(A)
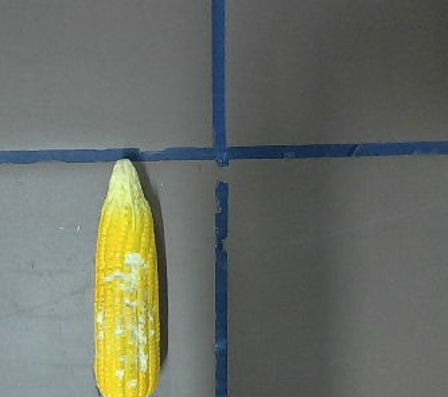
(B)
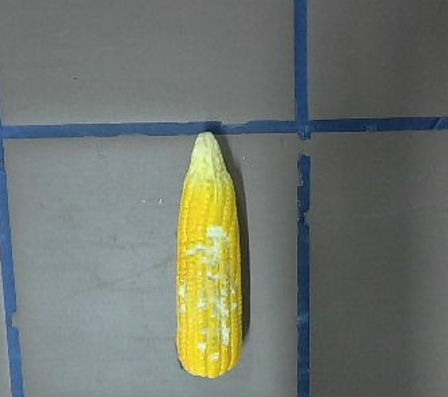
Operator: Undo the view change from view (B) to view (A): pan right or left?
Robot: Left
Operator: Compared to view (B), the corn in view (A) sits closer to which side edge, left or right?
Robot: Left
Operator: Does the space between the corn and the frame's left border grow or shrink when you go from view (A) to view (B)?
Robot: Grow
